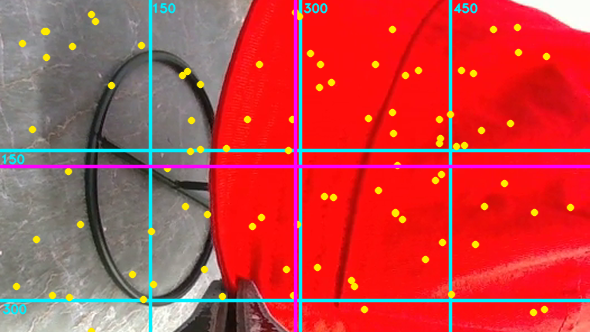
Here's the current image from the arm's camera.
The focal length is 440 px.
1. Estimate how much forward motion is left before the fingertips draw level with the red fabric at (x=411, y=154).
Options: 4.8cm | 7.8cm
4.8cm
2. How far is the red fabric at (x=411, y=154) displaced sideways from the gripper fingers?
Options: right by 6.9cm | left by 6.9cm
right by 6.9cm
